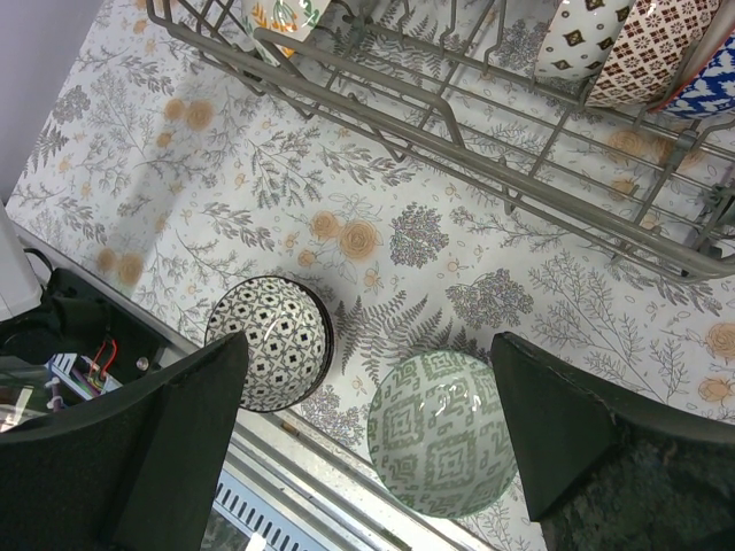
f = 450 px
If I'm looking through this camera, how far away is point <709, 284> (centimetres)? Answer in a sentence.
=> Point <709, 284> has a depth from the camera of 34.9 cm.
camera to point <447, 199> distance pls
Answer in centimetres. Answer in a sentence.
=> Looking through the camera, point <447, 199> is about 42.3 cm away.
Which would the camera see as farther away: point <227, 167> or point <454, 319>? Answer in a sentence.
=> Of point <227, 167> and point <454, 319>, the camera is farther from point <227, 167>.
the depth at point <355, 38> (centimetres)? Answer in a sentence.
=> Measured from the camera, point <355, 38> is 46.9 cm away.
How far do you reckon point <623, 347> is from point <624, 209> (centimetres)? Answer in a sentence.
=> The real-world distance between point <623, 347> and point <624, 209> is approximately 11.5 cm.
